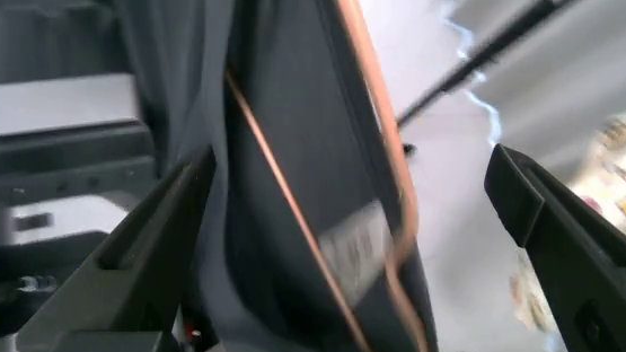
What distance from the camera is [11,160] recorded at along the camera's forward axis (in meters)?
0.336

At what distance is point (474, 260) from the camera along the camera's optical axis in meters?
1.282

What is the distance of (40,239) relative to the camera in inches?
12.94

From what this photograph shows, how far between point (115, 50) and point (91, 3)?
0.188ft

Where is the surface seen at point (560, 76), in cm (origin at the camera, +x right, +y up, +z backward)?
(85.9, 34.7, -121.7)

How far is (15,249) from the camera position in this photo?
323mm

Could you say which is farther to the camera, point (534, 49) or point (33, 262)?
point (534, 49)

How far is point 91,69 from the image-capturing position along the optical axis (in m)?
0.361

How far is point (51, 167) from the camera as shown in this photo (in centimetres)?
35.0

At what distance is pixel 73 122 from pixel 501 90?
4.904ft

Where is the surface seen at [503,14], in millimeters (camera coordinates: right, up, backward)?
(748, 636, -1376)

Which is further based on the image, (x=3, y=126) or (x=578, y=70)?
(x=578, y=70)

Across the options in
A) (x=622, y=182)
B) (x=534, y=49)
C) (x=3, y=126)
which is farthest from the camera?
(x=534, y=49)

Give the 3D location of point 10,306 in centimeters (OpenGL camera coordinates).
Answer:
(-25.0, -10.8, -30.8)

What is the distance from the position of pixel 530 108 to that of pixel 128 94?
1.408 metres

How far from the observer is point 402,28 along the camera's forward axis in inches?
58.71

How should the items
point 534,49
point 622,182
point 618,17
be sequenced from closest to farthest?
point 622,182 → point 618,17 → point 534,49

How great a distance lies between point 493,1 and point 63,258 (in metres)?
1.636

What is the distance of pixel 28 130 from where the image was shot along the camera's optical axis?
1.082 ft

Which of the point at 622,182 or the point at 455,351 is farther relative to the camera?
the point at 455,351

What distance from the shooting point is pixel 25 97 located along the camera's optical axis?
1.097 ft

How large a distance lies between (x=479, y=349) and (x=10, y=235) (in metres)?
1.294

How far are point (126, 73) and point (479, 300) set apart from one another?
1.276 metres
